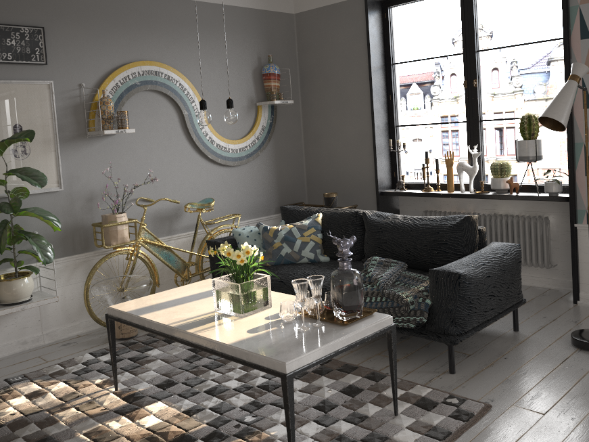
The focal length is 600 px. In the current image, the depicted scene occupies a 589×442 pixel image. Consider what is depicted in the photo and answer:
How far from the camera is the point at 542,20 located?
3383 cm

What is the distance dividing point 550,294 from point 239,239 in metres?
2.50

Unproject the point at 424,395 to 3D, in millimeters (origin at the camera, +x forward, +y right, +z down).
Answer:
(3150, 669, 894)

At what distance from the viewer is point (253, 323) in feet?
9.58

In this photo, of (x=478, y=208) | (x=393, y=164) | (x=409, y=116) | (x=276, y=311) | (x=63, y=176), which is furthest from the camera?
(x=409, y=116)

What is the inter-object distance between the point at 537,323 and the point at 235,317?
2.23 m

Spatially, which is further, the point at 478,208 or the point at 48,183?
the point at 478,208

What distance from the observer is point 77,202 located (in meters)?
4.57

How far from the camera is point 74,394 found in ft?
11.5

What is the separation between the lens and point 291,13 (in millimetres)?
6009

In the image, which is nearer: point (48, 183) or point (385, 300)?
point (385, 300)

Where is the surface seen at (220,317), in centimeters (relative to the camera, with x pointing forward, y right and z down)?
(307, -37, 48)

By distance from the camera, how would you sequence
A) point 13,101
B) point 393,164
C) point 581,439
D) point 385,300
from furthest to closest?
point 393,164 > point 13,101 > point 385,300 > point 581,439

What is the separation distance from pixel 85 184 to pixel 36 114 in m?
0.64

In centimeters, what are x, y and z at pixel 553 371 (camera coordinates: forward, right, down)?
(334, 143, 83)

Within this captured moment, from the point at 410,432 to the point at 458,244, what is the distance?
148 cm

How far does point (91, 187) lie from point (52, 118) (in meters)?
0.60

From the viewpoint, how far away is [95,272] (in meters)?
4.72

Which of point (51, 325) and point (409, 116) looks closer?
point (51, 325)

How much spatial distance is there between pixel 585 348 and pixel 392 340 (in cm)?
145

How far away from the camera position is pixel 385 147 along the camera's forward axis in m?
5.63

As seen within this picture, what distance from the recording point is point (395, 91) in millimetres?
5598

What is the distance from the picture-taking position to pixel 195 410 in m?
3.18
